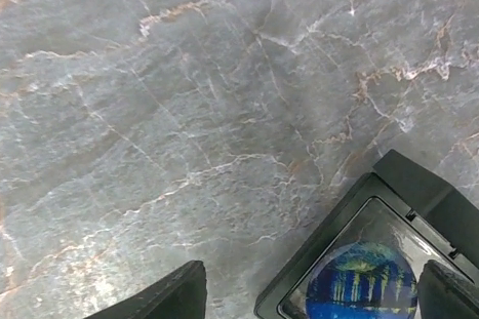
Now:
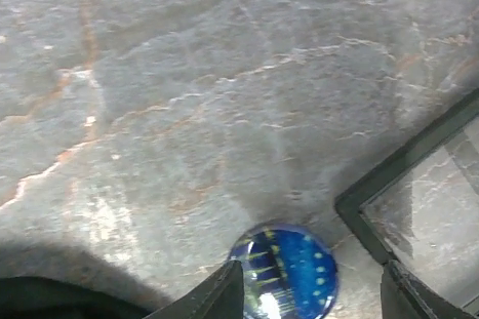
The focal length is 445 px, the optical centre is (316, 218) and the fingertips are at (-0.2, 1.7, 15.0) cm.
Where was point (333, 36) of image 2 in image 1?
[224, 155]
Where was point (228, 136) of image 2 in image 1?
[143, 262]
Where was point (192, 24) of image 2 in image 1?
[91, 168]
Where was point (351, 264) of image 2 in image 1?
out of view
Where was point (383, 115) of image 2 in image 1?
[284, 216]
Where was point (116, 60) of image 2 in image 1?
[25, 212]
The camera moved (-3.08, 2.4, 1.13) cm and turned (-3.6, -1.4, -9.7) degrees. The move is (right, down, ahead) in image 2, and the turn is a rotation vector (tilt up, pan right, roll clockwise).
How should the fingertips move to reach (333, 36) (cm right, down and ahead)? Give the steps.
Same point in image 1: (224, 155)
Lens distortion: small
Without the rotation = (224, 155) rotated by (3.6, 1.4, 9.7) degrees = (249, 113)
Shift in x = 249 - 333 = -84 px
Pixels from centre = 249 - 316 = -67 px
Depth = (focal length * move right - pixels from centre * move ahead) / shift = (445 * (-3.08) - (-67) * 1.13) / (-84) = (-1370.6 - (-75.71)) / (-84) = -1294.89 / (-84) = 15.4 cm
Right of the camera = (x - centre x) * depth / focal length = (333 - 316) * 15.4 / 445 = 0.6 cm
Down from the camera = (y - centre y) * depth / focal length = (36 - 218) * 15.4 / 445 = -6.3 cm
Offset = (right, down, depth) - fingertips = (0.6, -6.3, 15.4) - (-0.2, 1.7, 15.0) = (0.8, -8.0, 0.4) cm
Is that point where the fingertips would close? no
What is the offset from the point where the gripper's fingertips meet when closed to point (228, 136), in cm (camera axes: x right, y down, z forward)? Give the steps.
Same point in image 1: (143, 262)
Lens distortion: small
Without the rotation = (143, 262) rotated by (3.6, 1.4, 9.7) degrees = (153, 205)
Shift in x = 153 - 228 = -75 px
Pixels from centre = 153 - 316 = -163 px
Depth = (focal length * move right - pixels from centre * move ahead) / shift = (445 * (-3.08) - (-163) * 1.13) / (-75) = (-1370.6 - (-184.19)) / (-75) = -1186.41 / (-75) = 15.8 cm
Right of the camera = (x - centre x) * depth / focal length = (228 - 316) * 15.8 / 445 = -3.1 cm
Down from the camera = (y - centre y) * depth / focal length = (136 - 218) * 15.8 / 445 = -2.9 cm
Offset = (right, down, depth) - fingertips = (-3.1, -2.9, 15.8) - (-0.2, 1.7, 15.0) = (-2.9, -4.6, 0.8) cm
Is that point where the fingertips would close? no
